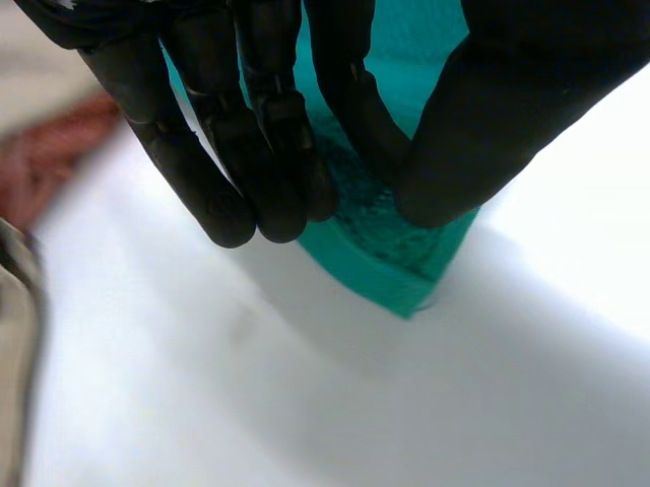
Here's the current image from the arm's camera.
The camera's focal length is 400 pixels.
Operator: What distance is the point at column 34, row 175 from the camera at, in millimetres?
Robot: 266 millimetres
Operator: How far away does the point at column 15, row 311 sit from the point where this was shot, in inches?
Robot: 9.4 inches
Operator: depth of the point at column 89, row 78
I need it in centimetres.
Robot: 23.5 centimetres
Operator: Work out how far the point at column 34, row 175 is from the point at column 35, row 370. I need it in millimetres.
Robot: 130 millimetres
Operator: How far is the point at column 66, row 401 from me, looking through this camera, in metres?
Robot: 0.211 metres
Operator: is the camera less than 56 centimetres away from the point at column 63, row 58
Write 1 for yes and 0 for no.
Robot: 1
